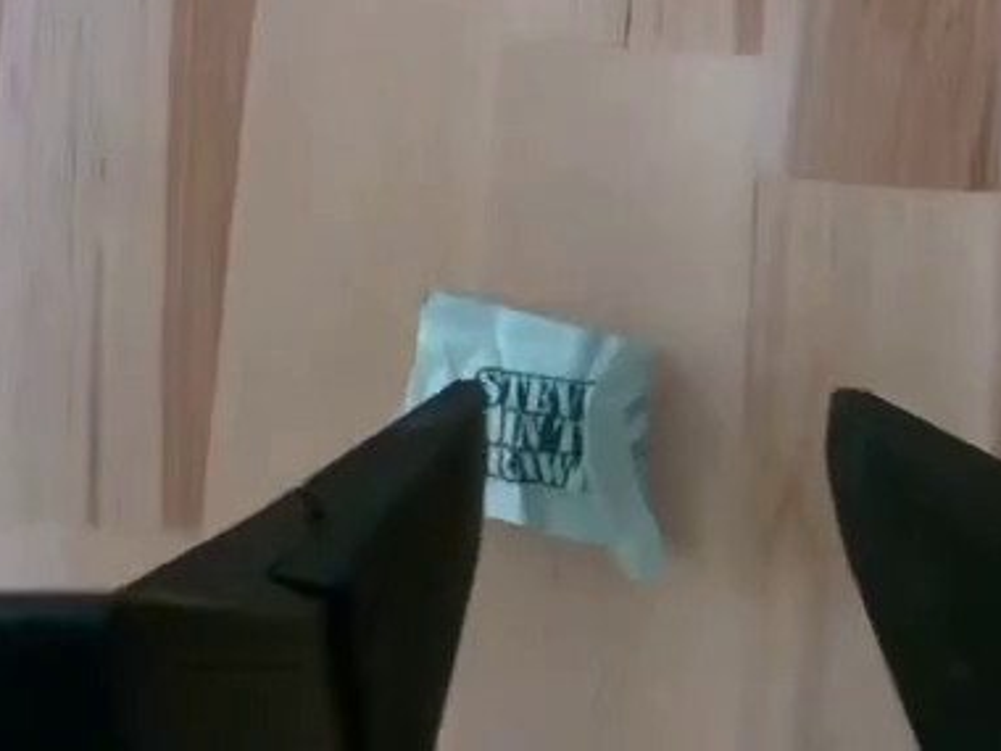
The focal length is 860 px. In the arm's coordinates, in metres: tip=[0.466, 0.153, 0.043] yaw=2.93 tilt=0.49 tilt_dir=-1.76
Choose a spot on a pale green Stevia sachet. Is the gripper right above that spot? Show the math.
Pale green Stevia sachet: pixel (562, 372)
Where the gripper would land: (657, 425)
Gap right in the image: about -0.015 m
Gap up in the image: about 0.009 m
Image right, in the arm's axes = (cos(yaw), sin(yaw)) = (cos(2.93), sin(2.93)) = (-0.978, 0.210)
Image up, in the arm's axes = (-sin(yaw), cos(yaw)) = (-0.210, -0.978)
Move = gap right * image right + gap up * image up = -0.015 * (-0.978, 0.210) + 0.009 * (-0.210, -0.978) = (0.013, -0.012) m
New position = tip + move = (0.466, 0.153) + (0.013, -0.012) = (0.479, 0.141) m
Distance to move = sqrt(0.013^2 + (-0.012)^2) = 0.018 m
Lined up (within 0.02 m)? 0.018 < 0.02, so yes
